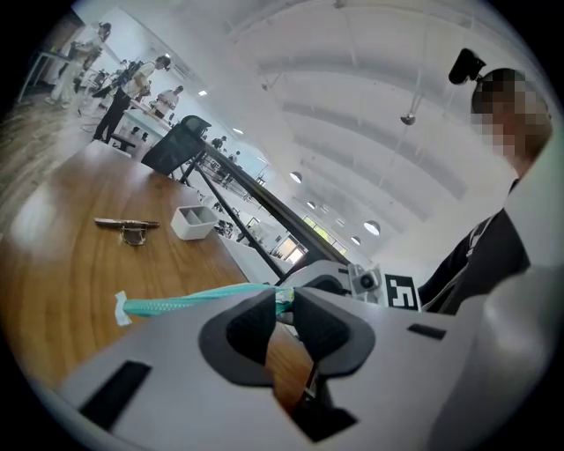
How far apart are the spot at pixel (210, 279) and the spot at pixel (400, 197) in real space, point to point? Reply in plain English. roughly 4.57 m
Give the depth of the spot at pixel (405, 199) relative to the camera. Reply in plain English. Depth: 2.89 m.
Quick one: the spot at pixel (399, 197) or the spot at pixel (327, 101), which is farther out from the camera? Reply in plain English. The spot at pixel (399, 197) is further.
Looking at this photo, what's the depth of the spot at pixel (350, 131)? Reply in plain English. The depth is 2.75 m.
